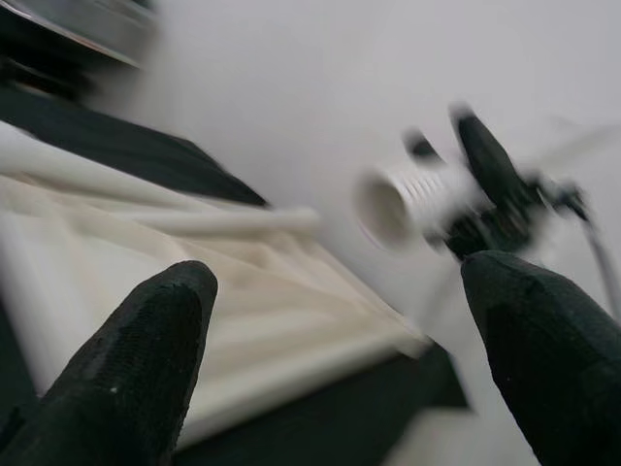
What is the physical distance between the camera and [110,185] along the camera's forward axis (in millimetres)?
487

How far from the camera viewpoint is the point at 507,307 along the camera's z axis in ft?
0.255

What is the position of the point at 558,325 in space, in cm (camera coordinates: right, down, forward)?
(4.1, 1.5, 6.6)

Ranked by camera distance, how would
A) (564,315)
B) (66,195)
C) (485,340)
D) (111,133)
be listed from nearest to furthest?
(564,315) → (485,340) → (66,195) → (111,133)

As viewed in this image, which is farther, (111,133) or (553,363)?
(111,133)

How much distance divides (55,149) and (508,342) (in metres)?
0.507

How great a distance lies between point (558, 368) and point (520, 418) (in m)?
0.016

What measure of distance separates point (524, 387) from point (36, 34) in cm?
118.2

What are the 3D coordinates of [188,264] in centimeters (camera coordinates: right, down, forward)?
(-3.0, 0.7, 9.6)

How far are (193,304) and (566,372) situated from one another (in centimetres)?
7.0

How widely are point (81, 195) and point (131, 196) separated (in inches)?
2.54

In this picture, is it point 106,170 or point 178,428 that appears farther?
point 106,170

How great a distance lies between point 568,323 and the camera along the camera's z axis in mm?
64

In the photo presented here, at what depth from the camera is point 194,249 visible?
525mm

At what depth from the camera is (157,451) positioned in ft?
0.221

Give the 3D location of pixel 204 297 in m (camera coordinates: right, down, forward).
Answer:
(-0.024, 0.014, 0.090)

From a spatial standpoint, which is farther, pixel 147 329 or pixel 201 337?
pixel 201 337

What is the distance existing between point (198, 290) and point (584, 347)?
2.84 inches

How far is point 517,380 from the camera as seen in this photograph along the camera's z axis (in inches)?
3.00

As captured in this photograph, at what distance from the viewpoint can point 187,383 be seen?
8.2cm

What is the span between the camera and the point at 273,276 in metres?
0.598

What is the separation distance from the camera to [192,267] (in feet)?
0.307

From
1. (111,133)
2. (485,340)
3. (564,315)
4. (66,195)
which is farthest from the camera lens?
(111,133)
